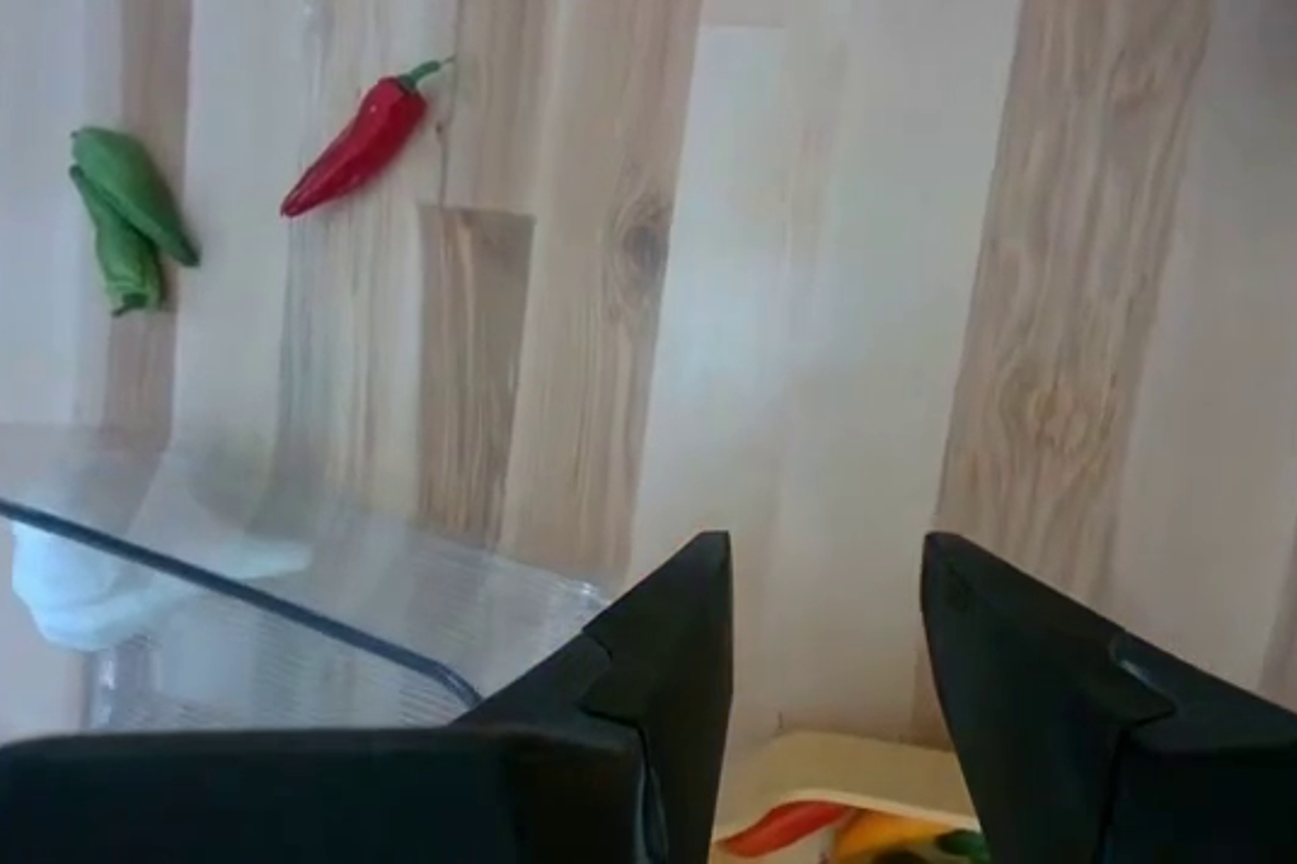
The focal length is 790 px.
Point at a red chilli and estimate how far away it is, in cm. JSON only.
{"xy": [390, 114], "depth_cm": 23.2}
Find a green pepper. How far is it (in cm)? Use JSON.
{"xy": [110, 158], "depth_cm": 25.6}
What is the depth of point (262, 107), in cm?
25.3
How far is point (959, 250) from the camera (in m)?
0.211
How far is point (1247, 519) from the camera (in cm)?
20.1
